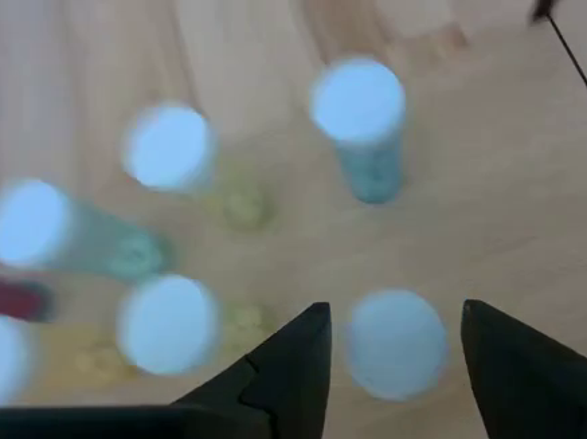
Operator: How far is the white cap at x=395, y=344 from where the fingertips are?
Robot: about 7 mm
